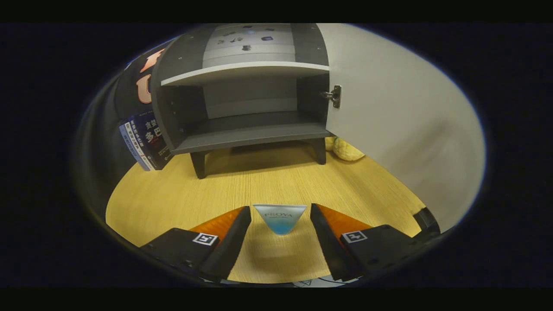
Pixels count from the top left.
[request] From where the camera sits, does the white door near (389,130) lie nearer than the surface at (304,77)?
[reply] Yes.
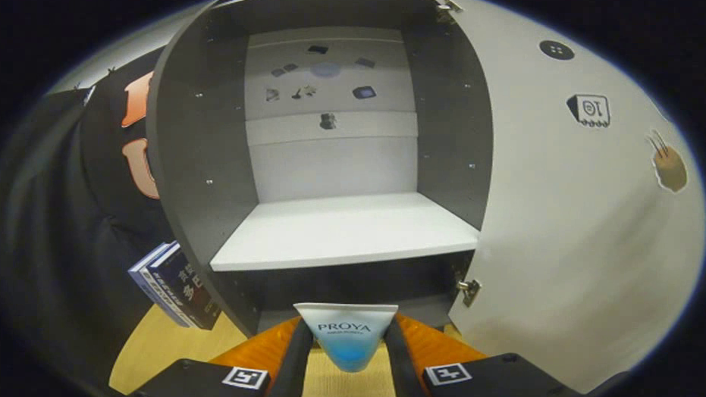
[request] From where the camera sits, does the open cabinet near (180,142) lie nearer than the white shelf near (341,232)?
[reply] Yes.
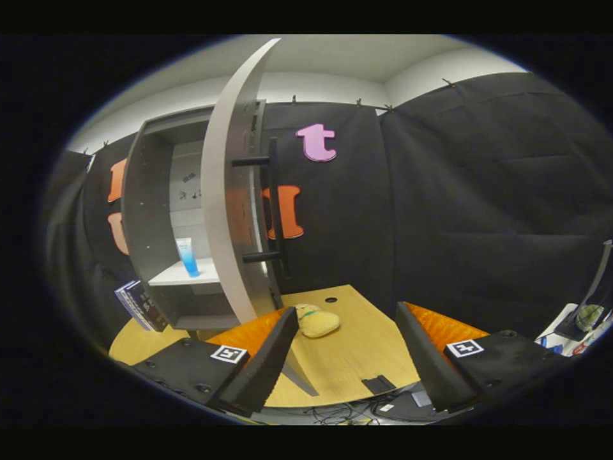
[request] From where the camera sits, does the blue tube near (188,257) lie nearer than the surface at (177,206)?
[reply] Yes.
